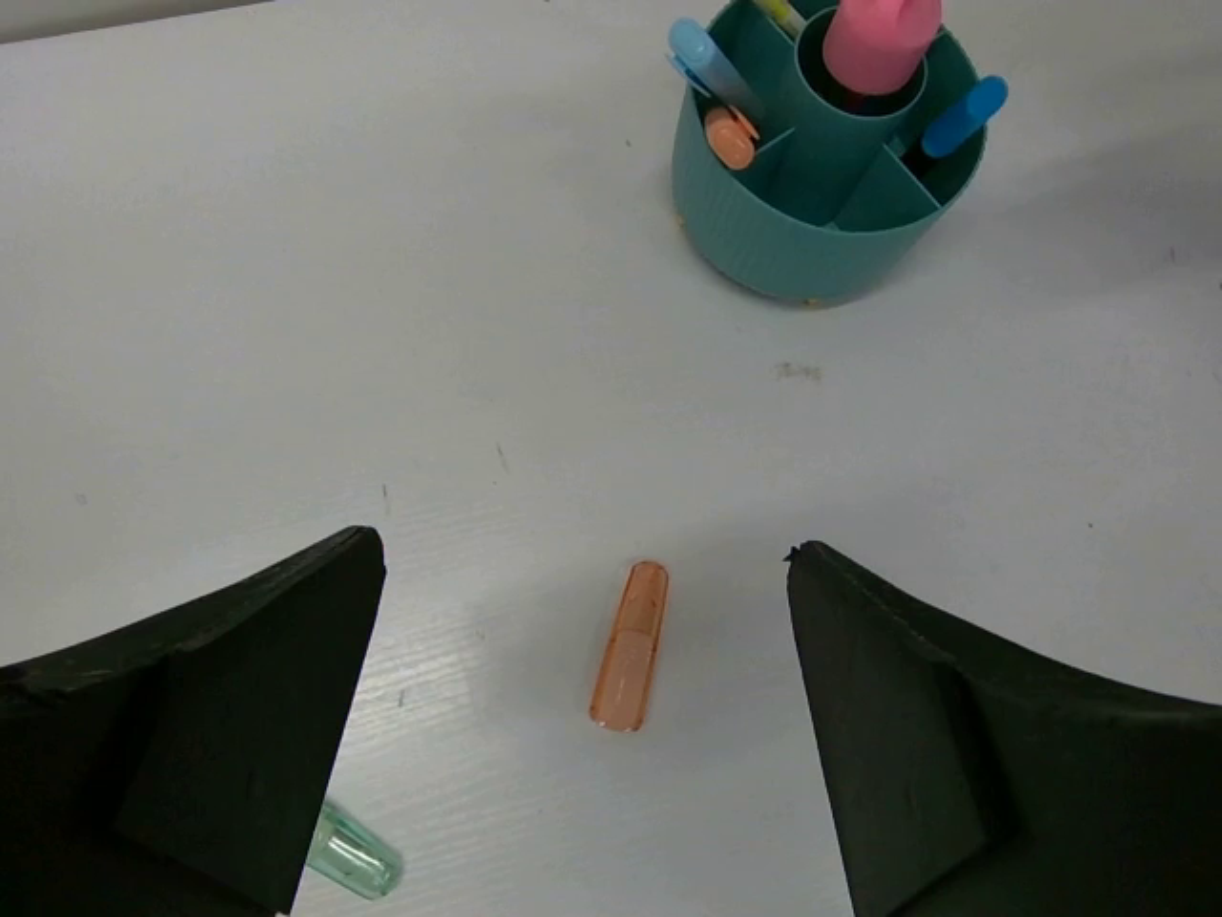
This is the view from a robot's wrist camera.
### longest dimension the small orange stub near (x=625, y=677)
about 84 mm

### Depth to the pink-capped marker near (x=875, y=42), please.
about 305 mm

### How far from the camera would you say the blue pen near (x=951, y=128) is?
about 343 mm

### Find the true width of the small orange stub near (x=625, y=677).
about 24 mm

### The blue pen near (x=951, y=128) from the small orange stub near (x=625, y=677), distance?
about 303 mm

### How far away from the viewer does the small orange stub near (x=625, y=677) sit?
about 374 mm

